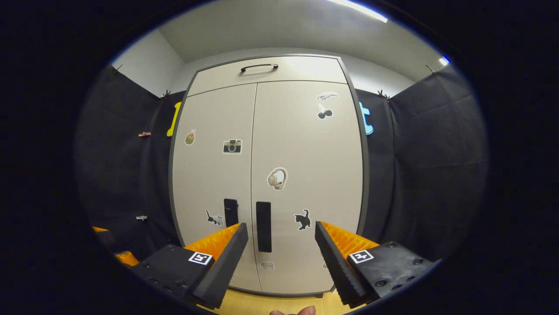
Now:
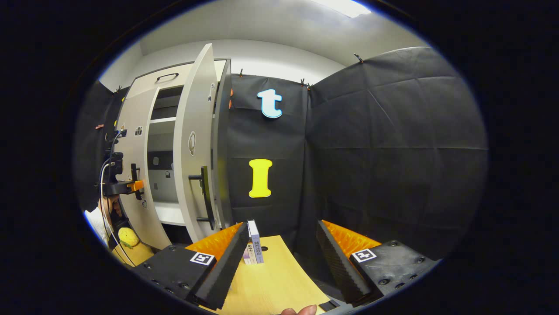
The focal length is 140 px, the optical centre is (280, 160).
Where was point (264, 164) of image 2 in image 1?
hidden
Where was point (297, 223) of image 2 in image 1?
hidden
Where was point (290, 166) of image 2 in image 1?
[382, 187]
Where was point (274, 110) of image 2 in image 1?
[366, 126]
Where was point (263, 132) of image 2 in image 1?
hidden
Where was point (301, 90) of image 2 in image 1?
[382, 103]
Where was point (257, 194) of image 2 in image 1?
hidden
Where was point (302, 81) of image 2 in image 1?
[380, 93]
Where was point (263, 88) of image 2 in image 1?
hidden
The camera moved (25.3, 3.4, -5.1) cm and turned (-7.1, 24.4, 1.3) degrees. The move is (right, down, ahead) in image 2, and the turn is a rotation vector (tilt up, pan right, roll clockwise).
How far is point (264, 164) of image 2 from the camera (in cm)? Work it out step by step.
Match in image 1: hidden, so can't triangulate
Depth ≈ 99.3 cm
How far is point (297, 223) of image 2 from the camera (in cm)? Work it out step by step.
Match in image 1: hidden, so can't triangulate
Depth ≈ 111.0 cm
